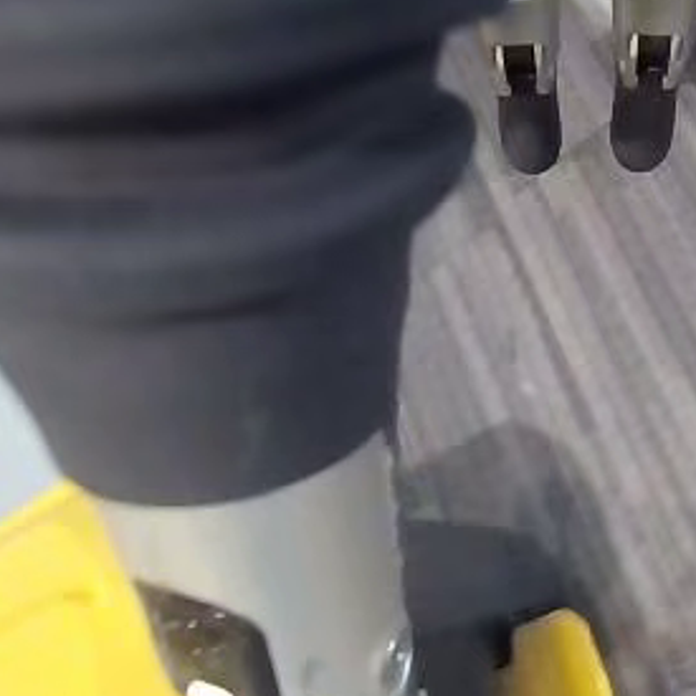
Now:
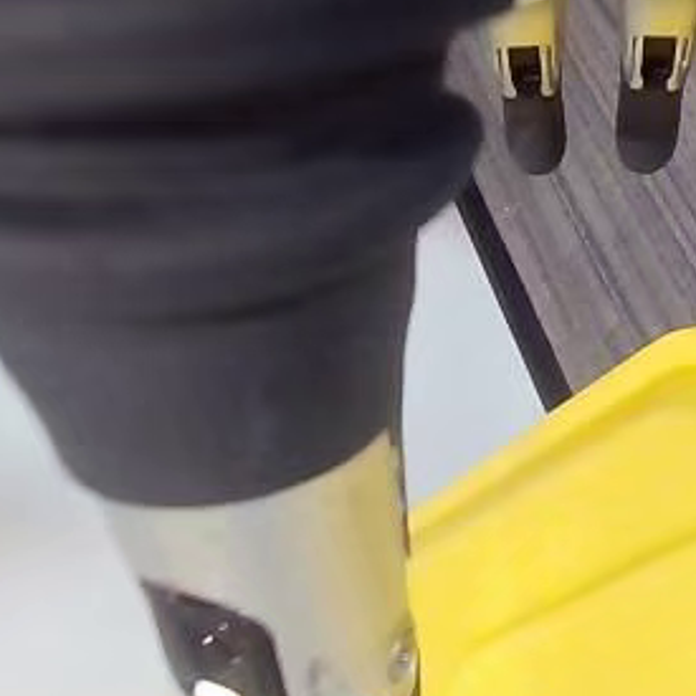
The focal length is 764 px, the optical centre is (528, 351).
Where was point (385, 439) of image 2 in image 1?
on the gripper
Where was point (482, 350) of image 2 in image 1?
hidden
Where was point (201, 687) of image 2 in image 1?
on the gripper
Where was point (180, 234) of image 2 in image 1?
on the gripper
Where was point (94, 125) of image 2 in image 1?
on the gripper
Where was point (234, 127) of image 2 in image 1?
on the gripper
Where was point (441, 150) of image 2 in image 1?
on the gripper
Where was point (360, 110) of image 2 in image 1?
on the gripper
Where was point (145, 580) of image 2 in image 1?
on the gripper
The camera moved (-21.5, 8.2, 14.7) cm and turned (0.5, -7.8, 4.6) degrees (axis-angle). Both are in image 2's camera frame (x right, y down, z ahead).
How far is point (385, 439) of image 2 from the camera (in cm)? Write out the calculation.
In image 1: it moves with the camera, so can't triangulate
Depth by eye ≈ 6.1 cm
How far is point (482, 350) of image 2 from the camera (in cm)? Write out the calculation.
In image 1: hidden, so can't triangulate
Depth by eye ≈ 76.4 cm
